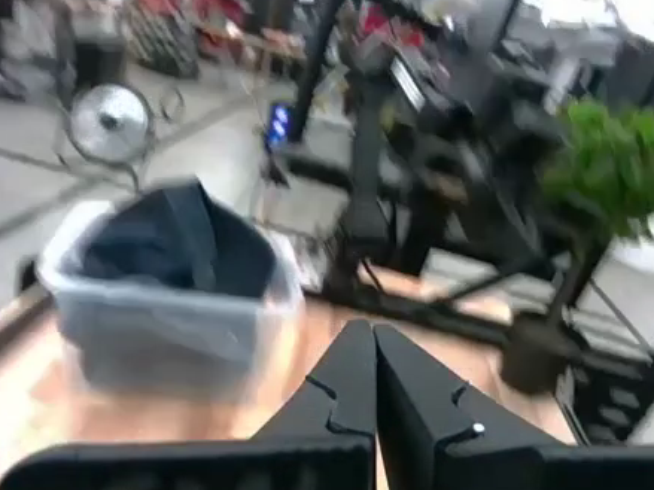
Quick one: the surface at column 386, row 432 nearer the lens than the surface at column 230, row 265? Yes or no? -> yes
what is distance of the surface at column 206, row 402 to the camera
[mm] Answer in a sentence. -> The depth is 575 mm.
I'm trying to figure out if the surface at column 222, row 474 or the surface at column 213, row 270 is closer to the camera. Which? Answer in a sentence. -> The surface at column 222, row 474 is closest.
What depth would a depth sensor at the camera report for the surface at column 108, row 371 in mm? Answer in a sentence. -> It's roughly 533 mm from the lens.
I'd like the distance from the camera to the surface at column 108, row 343. [mm] Tell me briefly. -> Somewhere near 516 mm.
In the actual world, the surface at column 108, row 343 is how far from the surface at column 222, row 474 in mm? Tell me briefly. -> Somewhere around 539 mm.
